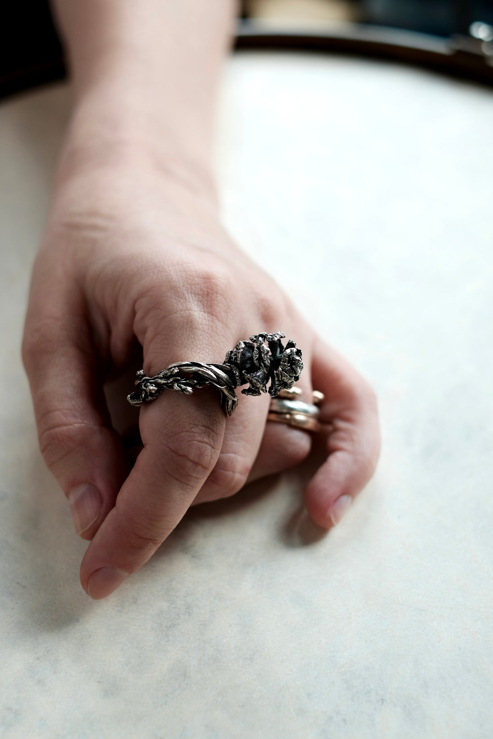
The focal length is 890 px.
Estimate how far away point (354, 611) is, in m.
0.230
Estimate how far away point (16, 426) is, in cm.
26.8
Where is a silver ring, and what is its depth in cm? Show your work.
Pixel: (230, 372)
Edges: (126, 397), (301, 359)
Size in pixels = sqrt((301 - 126)^2 + (397 - 359)^2) = 179 px
True size: about 4.5 cm
Distance from the camera = focal length * true size / size in pixels = 890 * 4.5 / 179 = 22.4 cm
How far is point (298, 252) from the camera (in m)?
0.334
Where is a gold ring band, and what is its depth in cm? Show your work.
Pixel: (295, 420)
Edges: (267, 415), (321, 425)
Size in pixels = sqrt((321 - 267)^2 + (425 - 415)^2) = 55 px
True size: about 1.6 cm
Distance from the camera = focal length * true size / size in pixels = 890 * 1.6 / 55 = 25.9 cm
